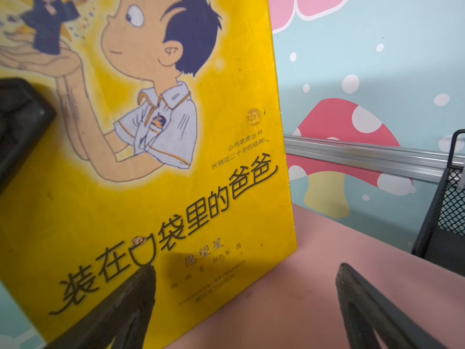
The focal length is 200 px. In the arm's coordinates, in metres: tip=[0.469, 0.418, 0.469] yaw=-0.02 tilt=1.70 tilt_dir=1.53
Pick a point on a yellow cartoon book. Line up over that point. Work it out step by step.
Yellow cartoon book: pixel (150, 183)
Where the gripper would land: (252, 347)
Error right in the picture ≈ -0.043 m
Error up in the picture ≈ 0.021 m
Picture right, in the arm's axes = (cos(yaw), sin(yaw)) = (cos(-0.02), sin(-0.02)) = (1.000, -0.020)
Picture up, in the arm's axes = (-sin(yaw), cos(yaw)) = (0.020, 1.000)
Move = error right · picture right + error up · picture up = -0.043 · (1.000, -0.020) + 0.021 · (0.020, 1.000) = (-0.043, 0.022) m
Goal = tip + move = (0.469, 0.418) + (-0.043, 0.022) = (0.426, 0.440) m
Length of the move = √((-0.043)² + 0.022²) = 0.048 m
Lined up already (within 0.02 m)? 0.048 ≥ 0.02, so no
